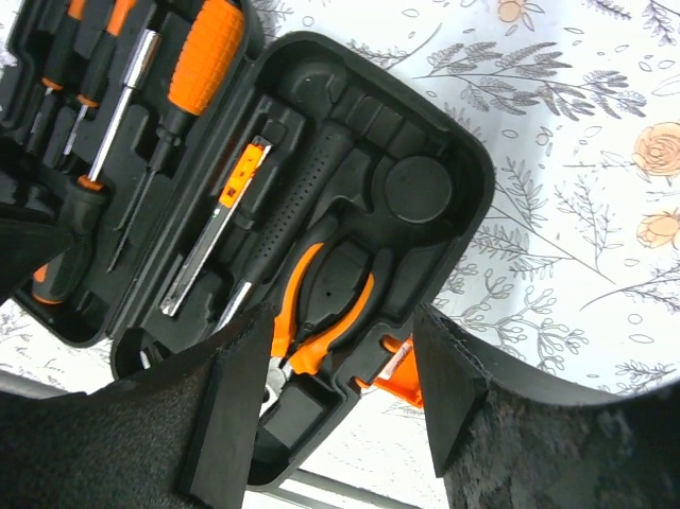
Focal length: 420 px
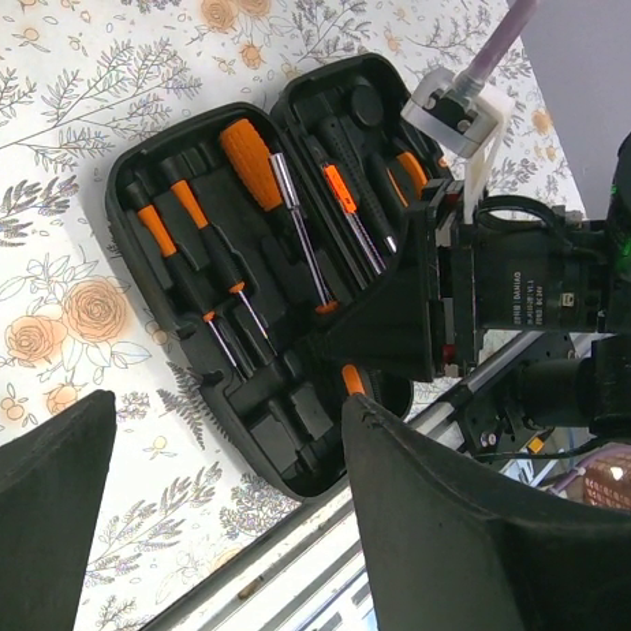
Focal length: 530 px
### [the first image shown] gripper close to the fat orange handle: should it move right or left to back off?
right

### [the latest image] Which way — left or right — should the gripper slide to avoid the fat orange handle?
right

